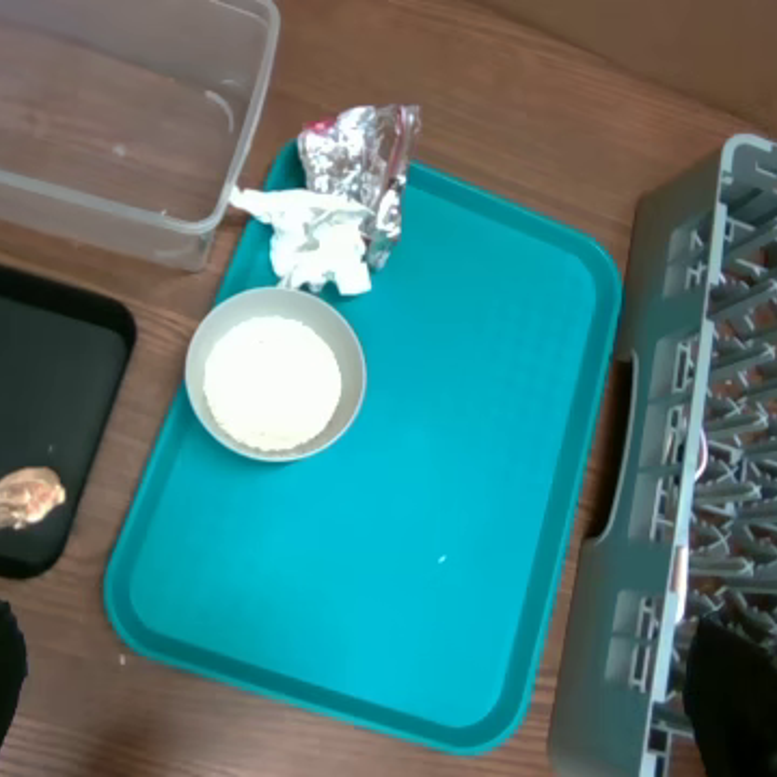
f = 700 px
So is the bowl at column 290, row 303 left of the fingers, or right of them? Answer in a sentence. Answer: To bring the tool in line with the bowl at column 290, row 303, nudge it left.
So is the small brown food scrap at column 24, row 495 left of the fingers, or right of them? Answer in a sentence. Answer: To bring the tool in line with the small brown food scrap at column 24, row 495, nudge it left.
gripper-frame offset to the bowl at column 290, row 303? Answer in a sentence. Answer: The fingertips will meet the bowl at column 290, row 303 after a gripper-frame move of 4.7 cm to the left, 9.1 cm down and 40.2 cm forward.
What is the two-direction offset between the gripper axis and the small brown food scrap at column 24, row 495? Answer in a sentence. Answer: In the end effector's frame, pointing the fingers straight at the small brown food scrap at column 24, row 495 calls for a shift of 21.1 cm to the left and 18.4 cm down.
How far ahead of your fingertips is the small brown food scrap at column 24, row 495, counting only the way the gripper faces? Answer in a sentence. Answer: Only counting the approach direction, the small brown food scrap at column 24, row 495 is forward of the fingertip plane by 29.9 cm.
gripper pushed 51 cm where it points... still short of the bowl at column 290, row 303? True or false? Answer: False.
